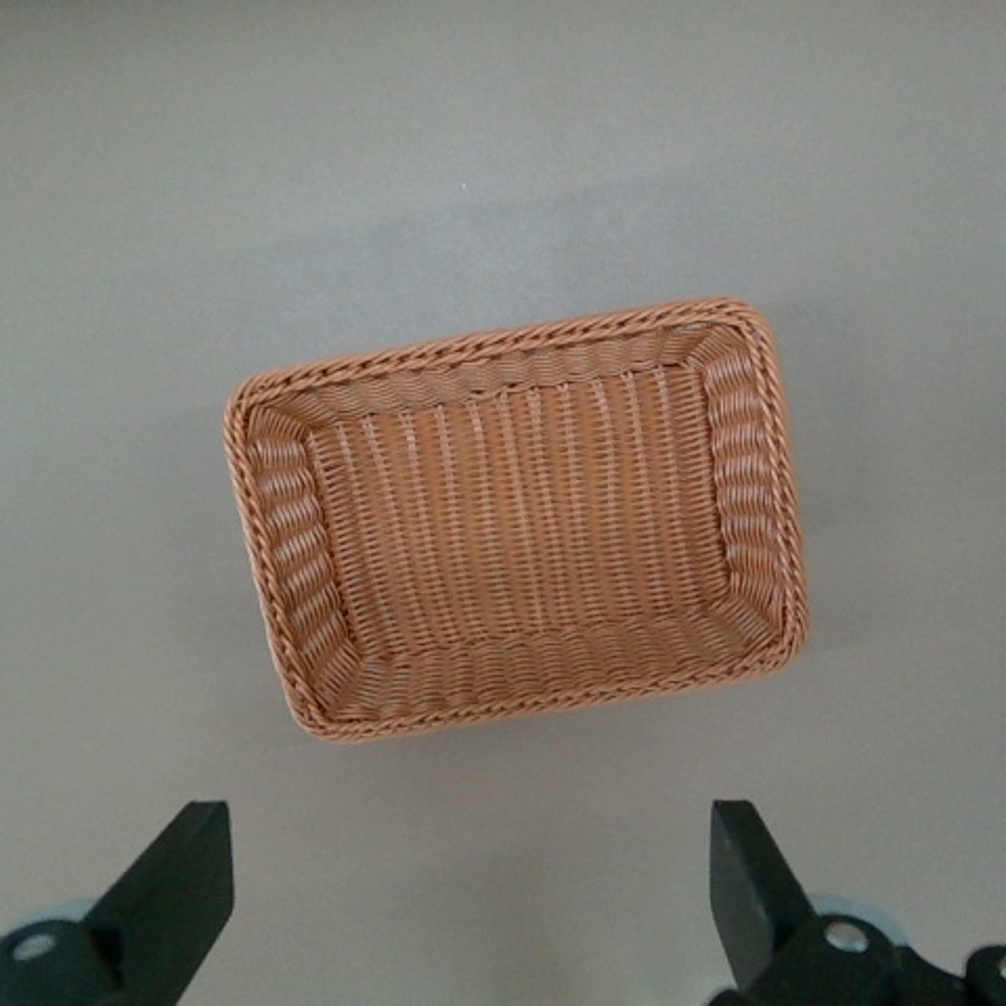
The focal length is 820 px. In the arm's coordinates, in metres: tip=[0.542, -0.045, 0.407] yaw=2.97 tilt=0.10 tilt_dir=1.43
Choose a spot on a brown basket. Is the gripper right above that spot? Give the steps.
Brown basket: pixel (518, 522)
Going straight down, the gripper lands at: (507, 492)
Error right in the image ≈ 0.007 m
Error up in the image ≈ -0.022 m
Image right, in the arm's axes = (cos(yaw), sin(yaw)) = (cos(2.97), sin(2.97)) = (-0.985, 0.171)
Image up, in the arm's axes = (-sin(yaw), cos(yaw)) = (-0.171, -0.985)
Move = error right * image right + error up * image up = 0.007 * (-0.985, 0.171) + (-0.022) * (-0.171, -0.985) = (-0.003, 0.023) m
New position = tip + move = (0.542, -0.045) + (-0.003, 0.023) = (0.539, -0.022) m
Length of the move = sqrt((-0.003)^2 + 0.023^2) = 0.023 m
Lined up (within 0.02 m)? 0.023 >= 0.02, so no
